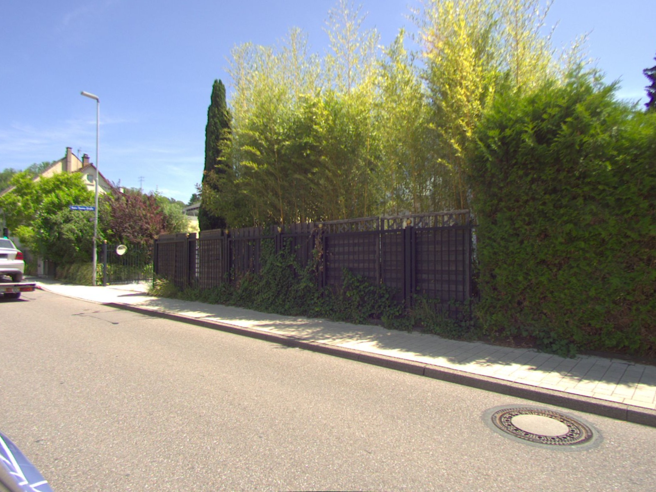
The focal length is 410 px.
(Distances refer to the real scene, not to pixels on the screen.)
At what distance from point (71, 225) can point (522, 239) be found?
2063cm

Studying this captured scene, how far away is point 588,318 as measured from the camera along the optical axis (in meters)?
5.27

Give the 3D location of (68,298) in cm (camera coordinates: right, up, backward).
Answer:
(-913, -178, -1443)

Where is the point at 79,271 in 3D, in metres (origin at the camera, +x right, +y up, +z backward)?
(-11.65, -1.17, -19.21)

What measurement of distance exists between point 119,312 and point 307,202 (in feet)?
18.9

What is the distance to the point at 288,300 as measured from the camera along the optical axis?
9257mm

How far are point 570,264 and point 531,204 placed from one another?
0.93 metres

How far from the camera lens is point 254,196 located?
9992 mm

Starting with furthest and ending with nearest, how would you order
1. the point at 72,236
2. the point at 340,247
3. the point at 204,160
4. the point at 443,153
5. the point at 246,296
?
1. the point at 72,236
2. the point at 204,160
3. the point at 246,296
4. the point at 340,247
5. the point at 443,153

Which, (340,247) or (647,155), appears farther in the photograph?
(340,247)

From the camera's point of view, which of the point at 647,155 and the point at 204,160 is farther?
the point at 204,160

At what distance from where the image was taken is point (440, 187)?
7.72 m

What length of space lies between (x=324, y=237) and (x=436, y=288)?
2.71 m

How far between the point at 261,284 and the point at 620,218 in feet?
24.0

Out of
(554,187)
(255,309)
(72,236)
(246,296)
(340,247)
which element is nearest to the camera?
(554,187)

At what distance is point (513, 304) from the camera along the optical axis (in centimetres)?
584

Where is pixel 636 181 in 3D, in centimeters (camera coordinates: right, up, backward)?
(391, 80, -517)

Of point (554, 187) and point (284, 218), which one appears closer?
point (554, 187)

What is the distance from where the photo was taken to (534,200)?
18.6 feet

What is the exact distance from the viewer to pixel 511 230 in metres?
5.77

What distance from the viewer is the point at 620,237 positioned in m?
4.97

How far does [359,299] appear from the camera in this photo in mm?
7977

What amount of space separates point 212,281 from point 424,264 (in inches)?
267
